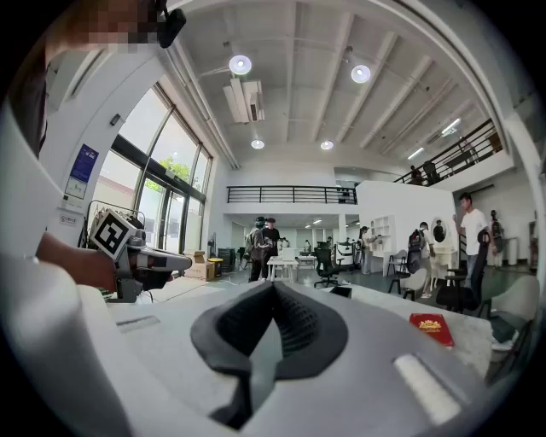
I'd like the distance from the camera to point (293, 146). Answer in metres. 6.20
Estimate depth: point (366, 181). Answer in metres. 4.69
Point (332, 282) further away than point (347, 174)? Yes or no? No
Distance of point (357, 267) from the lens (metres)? 4.33
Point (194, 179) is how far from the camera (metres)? 4.02
